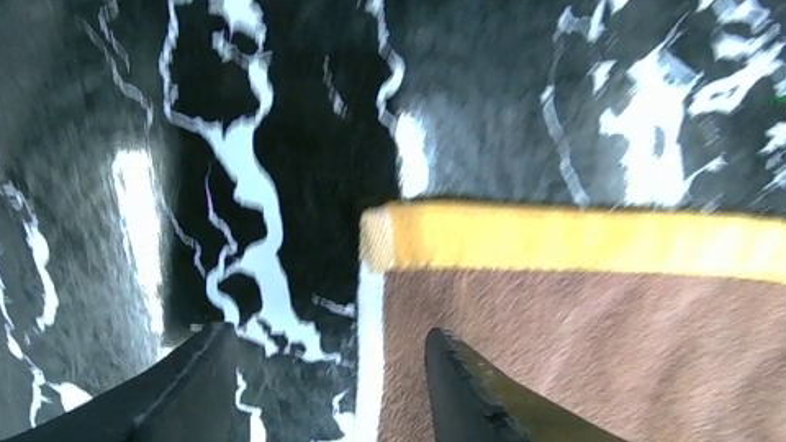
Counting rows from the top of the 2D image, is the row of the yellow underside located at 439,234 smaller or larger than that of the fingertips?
Smaller
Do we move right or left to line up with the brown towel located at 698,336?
Right
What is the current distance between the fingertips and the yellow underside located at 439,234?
3.8 centimeters
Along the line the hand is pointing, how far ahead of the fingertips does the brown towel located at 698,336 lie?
1.5 centimeters
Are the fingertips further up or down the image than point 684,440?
Up
